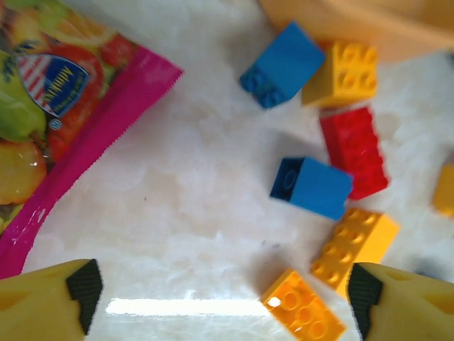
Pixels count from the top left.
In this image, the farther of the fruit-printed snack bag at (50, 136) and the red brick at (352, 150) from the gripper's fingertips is the red brick.
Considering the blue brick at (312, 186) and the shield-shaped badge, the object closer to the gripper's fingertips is the blue brick.
